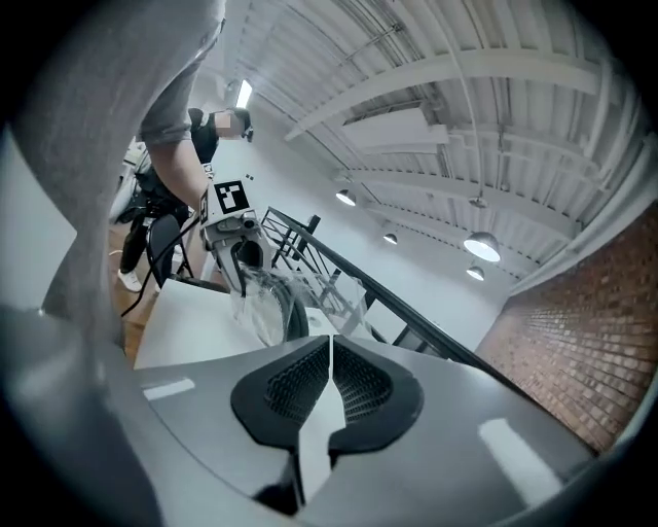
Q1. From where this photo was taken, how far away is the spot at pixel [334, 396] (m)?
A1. The spot at pixel [334, 396] sits about 0.31 m away.

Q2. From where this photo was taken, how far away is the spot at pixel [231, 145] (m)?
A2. Depth: 2.86 m.

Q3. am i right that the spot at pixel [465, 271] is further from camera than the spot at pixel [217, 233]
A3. Yes.

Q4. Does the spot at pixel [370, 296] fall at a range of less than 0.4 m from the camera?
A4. No.

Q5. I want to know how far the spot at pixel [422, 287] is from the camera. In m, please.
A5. Somewhere near 4.91 m.

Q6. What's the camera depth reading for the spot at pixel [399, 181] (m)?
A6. Close to 2.90 m.

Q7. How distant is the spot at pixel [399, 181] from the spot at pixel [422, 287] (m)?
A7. roughly 3.73 m

